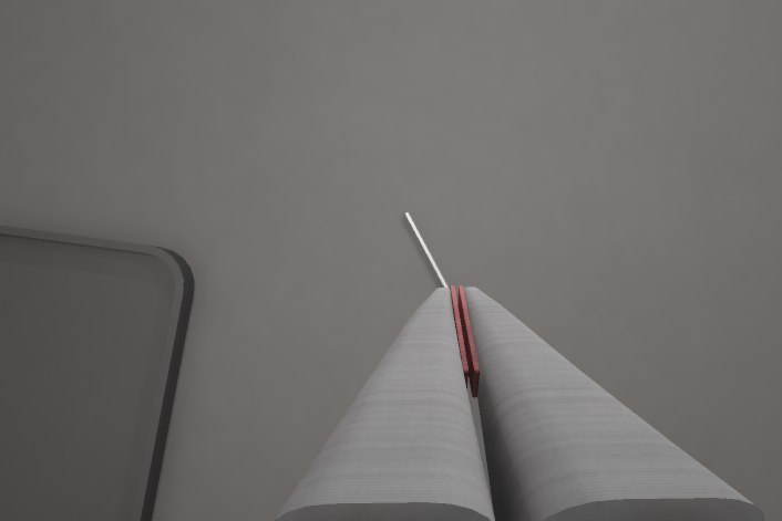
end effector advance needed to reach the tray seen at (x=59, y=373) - 6.4 centimeters.
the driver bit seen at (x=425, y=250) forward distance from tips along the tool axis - 10.9 centimeters.
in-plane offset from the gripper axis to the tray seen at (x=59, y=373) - 21.2 centimeters to the left / 10.0 centimeters down.
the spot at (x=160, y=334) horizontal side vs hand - Left.
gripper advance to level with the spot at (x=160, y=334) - 7.7 centimeters.
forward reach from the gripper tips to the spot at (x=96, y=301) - 8.7 centimeters.
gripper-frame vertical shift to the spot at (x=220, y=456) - 14.3 centimeters down.
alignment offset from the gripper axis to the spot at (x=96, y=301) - 19.4 centimeters to the left / 6.7 centimeters down.
